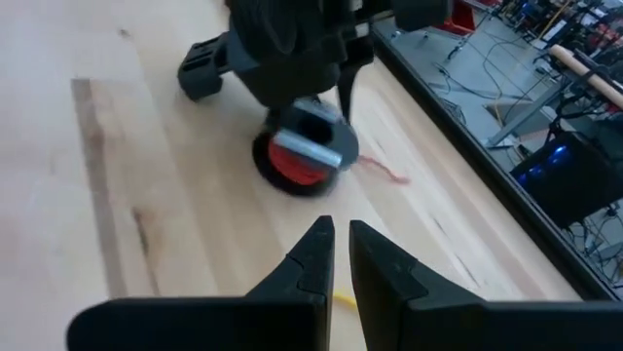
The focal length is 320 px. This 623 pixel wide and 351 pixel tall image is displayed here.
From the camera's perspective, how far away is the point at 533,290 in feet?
0.886

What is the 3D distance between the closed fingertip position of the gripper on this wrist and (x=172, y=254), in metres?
0.095

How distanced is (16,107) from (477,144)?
40.1cm

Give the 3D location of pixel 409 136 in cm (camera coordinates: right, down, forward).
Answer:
(10.5, -4.4, 34.3)

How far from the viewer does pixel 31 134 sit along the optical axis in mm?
162

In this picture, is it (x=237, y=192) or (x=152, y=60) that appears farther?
(x=152, y=60)

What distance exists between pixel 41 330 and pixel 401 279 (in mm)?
136

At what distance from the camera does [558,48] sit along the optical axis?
6.000 feet

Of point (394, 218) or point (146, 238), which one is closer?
point (146, 238)

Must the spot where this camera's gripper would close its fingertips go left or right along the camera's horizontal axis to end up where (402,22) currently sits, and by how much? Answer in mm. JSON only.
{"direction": "right", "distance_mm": 42}

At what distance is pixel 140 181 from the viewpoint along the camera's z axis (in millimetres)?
172

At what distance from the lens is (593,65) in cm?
174.7

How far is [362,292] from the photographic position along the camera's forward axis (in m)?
0.085

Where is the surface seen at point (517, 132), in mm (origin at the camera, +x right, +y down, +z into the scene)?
(1764, -388, 2701)

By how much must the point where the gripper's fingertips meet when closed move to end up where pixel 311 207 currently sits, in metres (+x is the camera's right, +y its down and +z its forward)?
(-0.012, 0.002, 0.107)

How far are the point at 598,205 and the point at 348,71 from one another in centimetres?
234.4

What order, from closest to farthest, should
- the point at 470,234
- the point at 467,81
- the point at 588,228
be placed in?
the point at 470,234 → the point at 588,228 → the point at 467,81

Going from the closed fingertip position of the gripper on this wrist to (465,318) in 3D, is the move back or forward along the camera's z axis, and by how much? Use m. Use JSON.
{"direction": "back", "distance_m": 0.068}

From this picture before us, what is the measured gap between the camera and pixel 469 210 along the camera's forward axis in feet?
1.001

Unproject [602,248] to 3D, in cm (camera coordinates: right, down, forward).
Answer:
(188.7, 46.3, 203.9)

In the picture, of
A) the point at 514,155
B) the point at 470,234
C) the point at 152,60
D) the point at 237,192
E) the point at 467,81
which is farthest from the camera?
the point at 467,81

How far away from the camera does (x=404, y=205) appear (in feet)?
0.864

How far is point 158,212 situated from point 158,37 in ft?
0.549

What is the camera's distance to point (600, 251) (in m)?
2.019

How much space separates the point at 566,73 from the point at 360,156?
7.255 ft

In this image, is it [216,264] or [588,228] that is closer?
[216,264]

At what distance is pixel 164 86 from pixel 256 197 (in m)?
0.109
